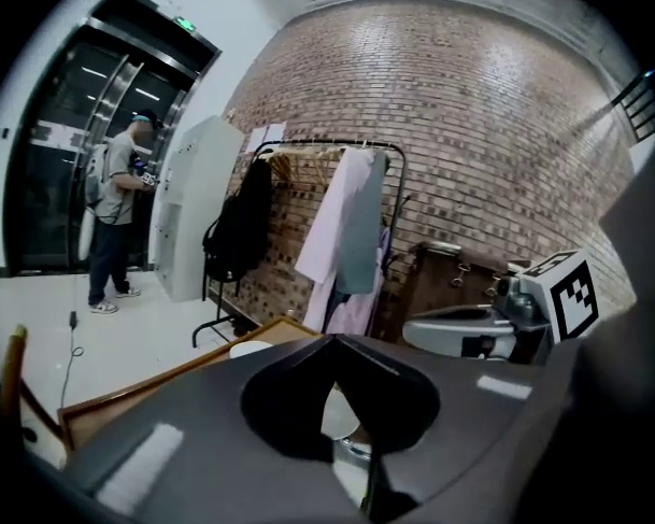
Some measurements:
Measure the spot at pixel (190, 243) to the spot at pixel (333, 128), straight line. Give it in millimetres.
1595
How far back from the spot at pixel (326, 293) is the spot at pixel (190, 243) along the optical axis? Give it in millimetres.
579
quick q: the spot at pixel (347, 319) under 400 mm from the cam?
No.
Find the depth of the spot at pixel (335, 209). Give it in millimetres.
539
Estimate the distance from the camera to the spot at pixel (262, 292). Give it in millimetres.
1284
